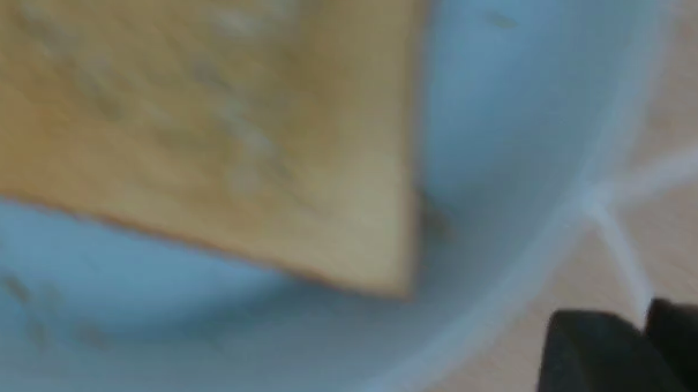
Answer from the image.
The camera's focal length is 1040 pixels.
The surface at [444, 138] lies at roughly 17.9 centimeters from the camera.
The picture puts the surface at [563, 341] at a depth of 11.2 centimeters.
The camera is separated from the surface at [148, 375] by 17.5 centimeters.
